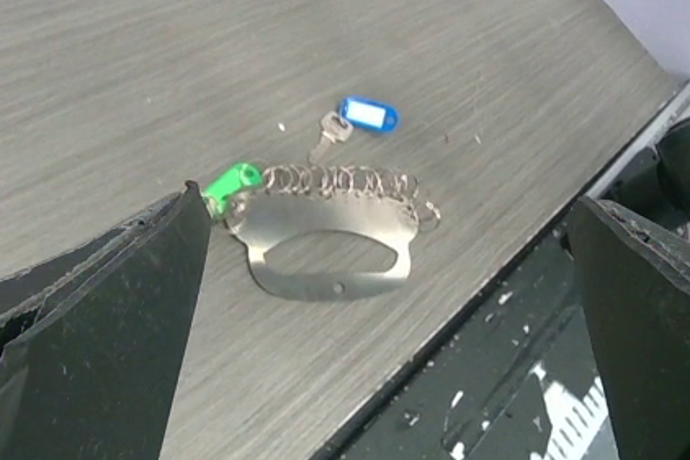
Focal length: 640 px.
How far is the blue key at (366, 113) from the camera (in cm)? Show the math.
Actual size ≈ 4.9 cm
Opposite edges: (339, 106), (397, 122)
Size in the image = √((397 − 339)² + (122 − 106)²) = 60 px
Depth = focal length × actual size / size in the image = 640 × 4.9 / 60 = 52.3 cm
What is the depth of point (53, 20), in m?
0.434
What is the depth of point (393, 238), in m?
0.481
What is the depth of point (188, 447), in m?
0.348
